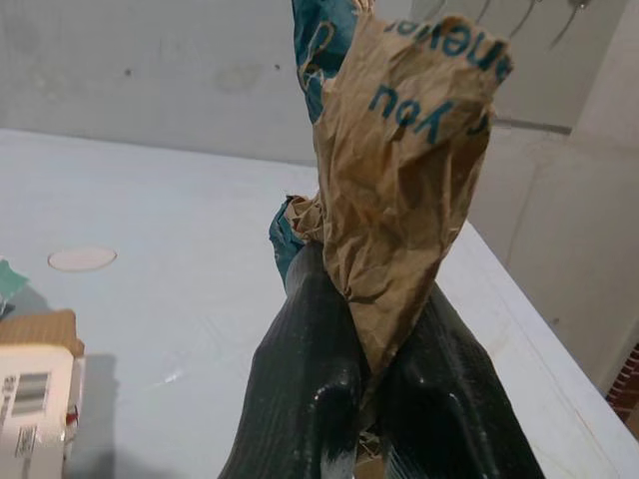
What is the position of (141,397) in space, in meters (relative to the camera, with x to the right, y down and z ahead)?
(-0.093, 0.085, 0.213)

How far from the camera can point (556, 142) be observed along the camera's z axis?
748 mm

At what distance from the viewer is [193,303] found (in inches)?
11.58

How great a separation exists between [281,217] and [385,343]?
0.057 meters

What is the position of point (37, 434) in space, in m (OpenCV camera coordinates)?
(-0.109, 0.077, 0.158)

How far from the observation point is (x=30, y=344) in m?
0.197

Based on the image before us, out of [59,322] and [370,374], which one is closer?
[370,374]

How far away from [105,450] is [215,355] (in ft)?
0.248

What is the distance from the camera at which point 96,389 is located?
215 mm

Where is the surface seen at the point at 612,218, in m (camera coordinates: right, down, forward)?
(0.581, -0.034, 0.802)

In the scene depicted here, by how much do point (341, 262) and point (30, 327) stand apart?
8.43 inches

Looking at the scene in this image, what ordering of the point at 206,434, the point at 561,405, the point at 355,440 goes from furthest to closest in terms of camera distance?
the point at 561,405, the point at 206,434, the point at 355,440

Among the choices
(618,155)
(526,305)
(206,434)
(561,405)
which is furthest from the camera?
(618,155)

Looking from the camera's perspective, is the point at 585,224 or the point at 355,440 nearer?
the point at 355,440

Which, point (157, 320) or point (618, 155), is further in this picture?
point (618, 155)

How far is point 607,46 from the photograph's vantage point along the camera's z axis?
64.5 centimetres

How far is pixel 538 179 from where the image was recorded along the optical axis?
0.777 m

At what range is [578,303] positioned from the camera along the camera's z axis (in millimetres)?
846

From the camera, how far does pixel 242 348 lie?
255 mm

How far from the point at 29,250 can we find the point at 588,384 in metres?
0.434

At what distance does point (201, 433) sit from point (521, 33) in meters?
0.709

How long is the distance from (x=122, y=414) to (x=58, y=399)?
0.121 ft

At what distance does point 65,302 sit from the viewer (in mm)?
279
